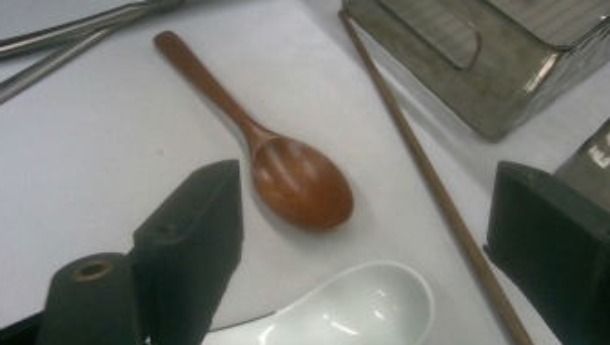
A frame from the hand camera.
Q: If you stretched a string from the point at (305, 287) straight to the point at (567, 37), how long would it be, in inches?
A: 10.0
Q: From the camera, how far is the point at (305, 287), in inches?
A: 7.5
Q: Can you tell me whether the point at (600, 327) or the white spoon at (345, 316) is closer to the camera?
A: point at (600, 327)
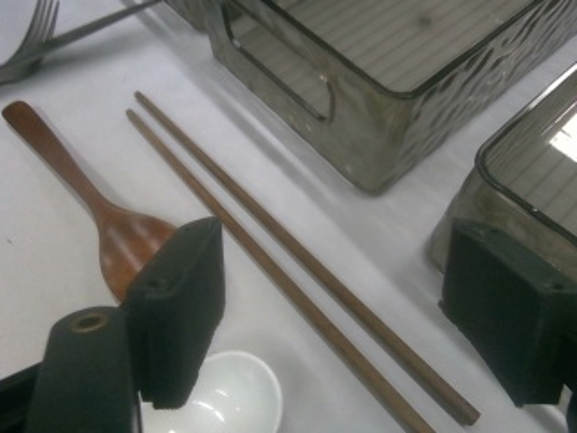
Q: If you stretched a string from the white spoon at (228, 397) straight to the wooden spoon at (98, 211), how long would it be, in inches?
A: 4.4
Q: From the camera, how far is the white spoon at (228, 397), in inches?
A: 6.1
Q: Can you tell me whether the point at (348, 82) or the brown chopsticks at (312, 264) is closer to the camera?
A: point at (348, 82)
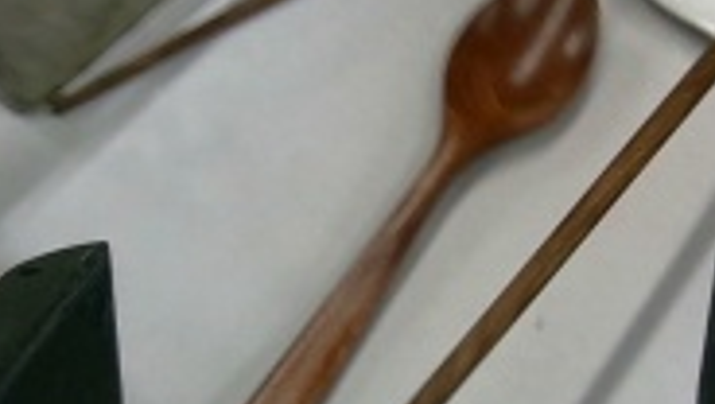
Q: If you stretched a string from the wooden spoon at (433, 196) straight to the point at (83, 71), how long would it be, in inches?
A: 4.6
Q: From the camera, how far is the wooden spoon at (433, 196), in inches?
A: 9.5
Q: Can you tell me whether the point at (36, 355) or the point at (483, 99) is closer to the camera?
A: point at (36, 355)
